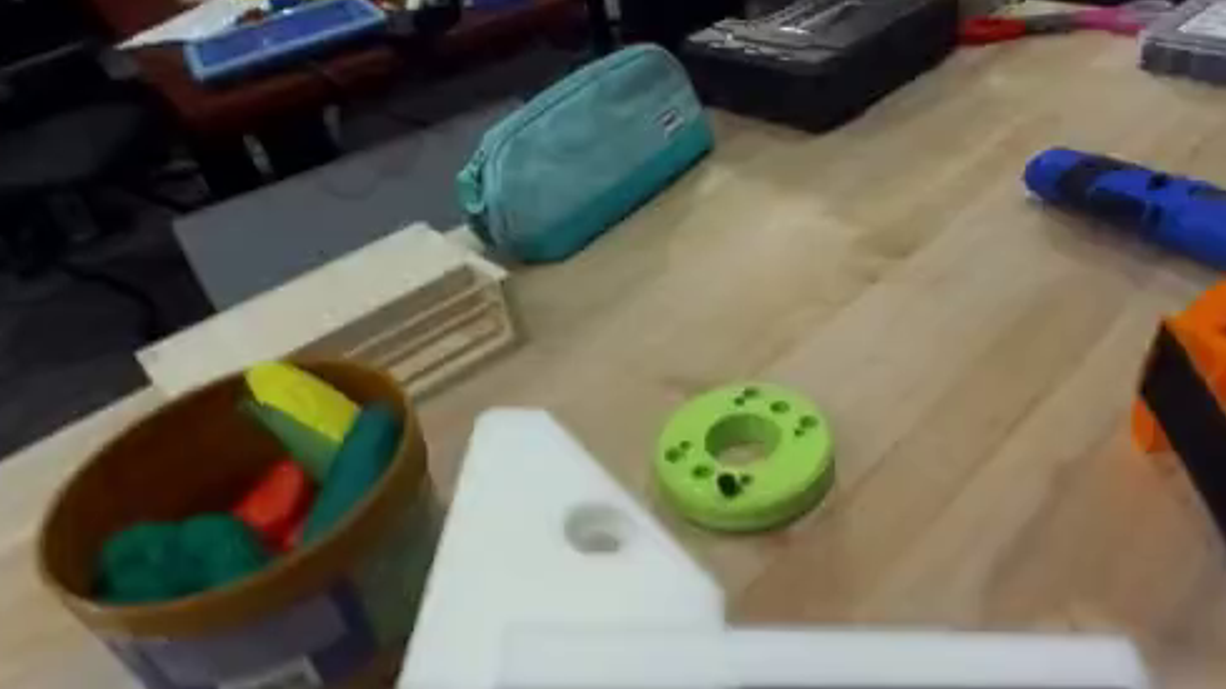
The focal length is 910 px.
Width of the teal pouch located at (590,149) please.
0.108 metres
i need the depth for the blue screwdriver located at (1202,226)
0.538 metres
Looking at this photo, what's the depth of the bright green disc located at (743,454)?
0.464 metres
